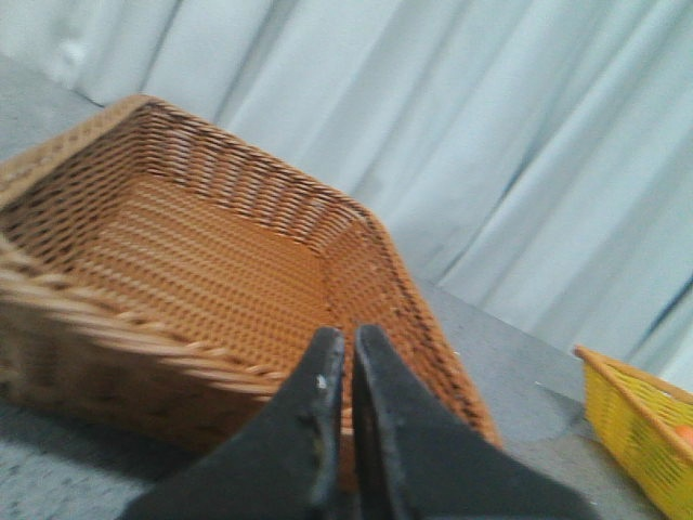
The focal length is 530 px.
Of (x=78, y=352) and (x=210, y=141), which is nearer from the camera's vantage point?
(x=78, y=352)

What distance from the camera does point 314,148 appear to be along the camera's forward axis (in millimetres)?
600

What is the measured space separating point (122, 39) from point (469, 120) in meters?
0.37

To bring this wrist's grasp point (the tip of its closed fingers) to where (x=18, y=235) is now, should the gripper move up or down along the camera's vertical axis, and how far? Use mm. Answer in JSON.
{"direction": "up", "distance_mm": 34}

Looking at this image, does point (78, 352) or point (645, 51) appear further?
point (645, 51)

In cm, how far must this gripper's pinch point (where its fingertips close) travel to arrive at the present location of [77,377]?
11.7

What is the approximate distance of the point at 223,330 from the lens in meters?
0.30

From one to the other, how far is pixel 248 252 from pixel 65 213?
0.16m

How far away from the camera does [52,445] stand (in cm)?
19.5

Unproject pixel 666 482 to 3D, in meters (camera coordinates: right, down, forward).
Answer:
(0.251, 0.192, 0.423)

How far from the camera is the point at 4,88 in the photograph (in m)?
0.46

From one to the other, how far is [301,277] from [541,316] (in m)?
0.44

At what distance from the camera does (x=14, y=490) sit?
0.568 ft

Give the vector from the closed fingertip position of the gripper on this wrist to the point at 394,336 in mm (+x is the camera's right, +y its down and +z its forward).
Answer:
(31, 29, 224)

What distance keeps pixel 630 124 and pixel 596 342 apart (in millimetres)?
316

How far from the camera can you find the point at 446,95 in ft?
2.02

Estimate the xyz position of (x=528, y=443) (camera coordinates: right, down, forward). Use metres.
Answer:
(0.144, 0.162, 0.426)

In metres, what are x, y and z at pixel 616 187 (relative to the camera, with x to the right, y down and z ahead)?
(0.345, -0.065, 0.690)

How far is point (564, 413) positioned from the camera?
538 mm

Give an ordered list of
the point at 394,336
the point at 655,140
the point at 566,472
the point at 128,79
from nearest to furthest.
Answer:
1. the point at 394,336
2. the point at 566,472
3. the point at 128,79
4. the point at 655,140

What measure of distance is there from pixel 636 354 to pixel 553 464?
47.0 centimetres

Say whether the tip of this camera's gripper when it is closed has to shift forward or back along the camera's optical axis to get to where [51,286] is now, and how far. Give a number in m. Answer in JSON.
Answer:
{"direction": "forward", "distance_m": 0.046}

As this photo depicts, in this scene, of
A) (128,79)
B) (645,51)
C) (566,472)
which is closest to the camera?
(566,472)

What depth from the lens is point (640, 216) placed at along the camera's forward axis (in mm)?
702

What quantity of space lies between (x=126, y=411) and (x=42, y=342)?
0.150 feet

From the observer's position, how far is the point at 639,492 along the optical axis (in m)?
0.46

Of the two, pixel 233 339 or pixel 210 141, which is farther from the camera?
pixel 210 141
